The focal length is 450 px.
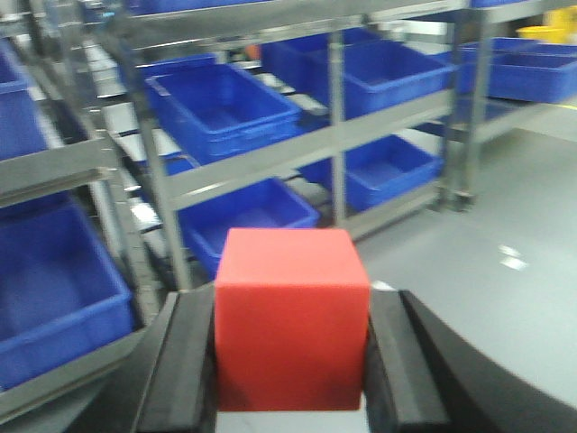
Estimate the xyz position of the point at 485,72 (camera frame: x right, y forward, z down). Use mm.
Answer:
(765, 1754, -504)

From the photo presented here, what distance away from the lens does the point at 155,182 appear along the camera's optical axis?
1.184 m

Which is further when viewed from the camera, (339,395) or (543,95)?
(543,95)

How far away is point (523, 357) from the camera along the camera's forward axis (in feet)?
4.245

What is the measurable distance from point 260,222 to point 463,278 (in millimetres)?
777

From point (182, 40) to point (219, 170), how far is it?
1.220 feet

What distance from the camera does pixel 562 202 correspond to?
202.7 centimetres

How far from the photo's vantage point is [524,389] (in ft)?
0.253

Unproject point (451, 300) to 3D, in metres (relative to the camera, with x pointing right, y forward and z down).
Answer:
(0.554, 1.532, 0.332)

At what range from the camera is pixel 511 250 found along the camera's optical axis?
5.744 ft

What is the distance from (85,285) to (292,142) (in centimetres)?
77.4

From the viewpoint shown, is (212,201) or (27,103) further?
(212,201)

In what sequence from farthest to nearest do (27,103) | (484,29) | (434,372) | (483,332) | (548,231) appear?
(548,231) > (484,29) > (483,332) > (27,103) > (434,372)

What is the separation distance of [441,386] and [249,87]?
5.161 ft

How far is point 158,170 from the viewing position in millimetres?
1161

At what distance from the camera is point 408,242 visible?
1.872 metres

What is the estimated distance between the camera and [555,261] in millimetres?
1660
